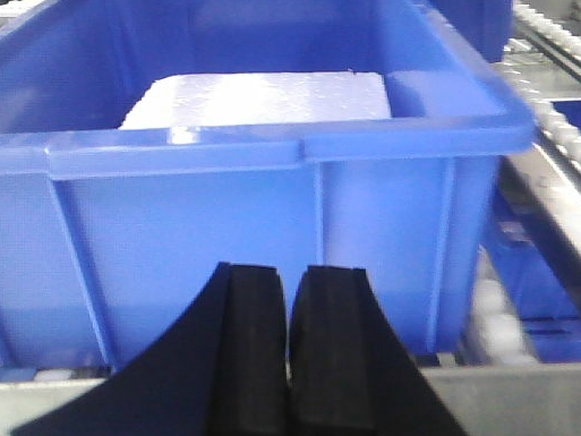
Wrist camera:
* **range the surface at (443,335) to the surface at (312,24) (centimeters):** 44.7
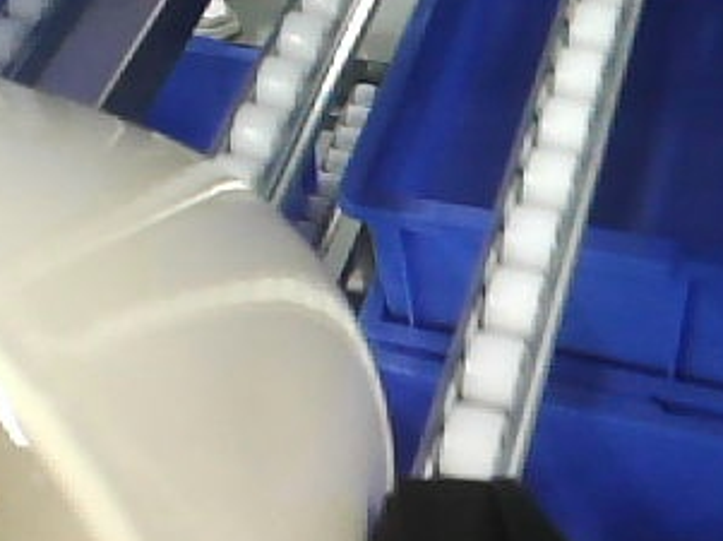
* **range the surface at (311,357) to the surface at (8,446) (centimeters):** 7.0
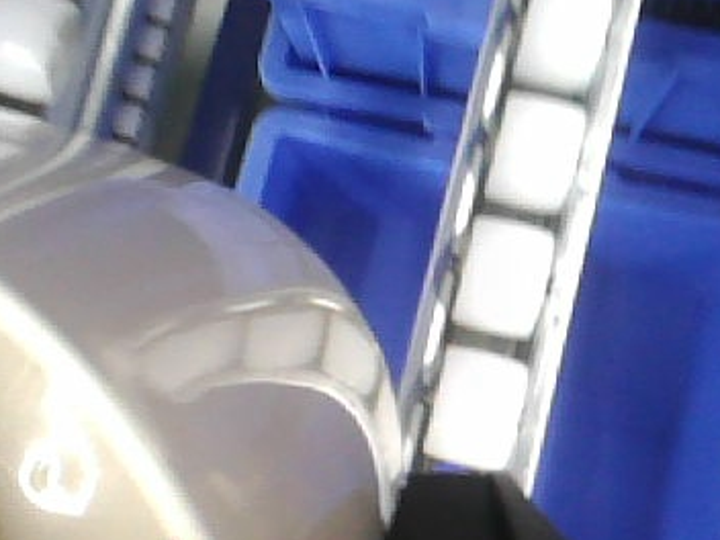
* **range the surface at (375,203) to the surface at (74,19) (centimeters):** 45.3
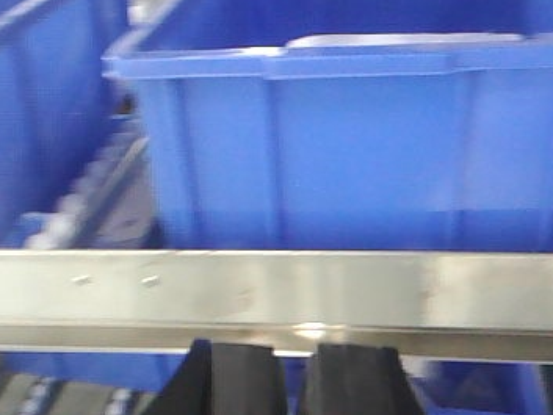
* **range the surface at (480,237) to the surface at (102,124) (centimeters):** 50.8
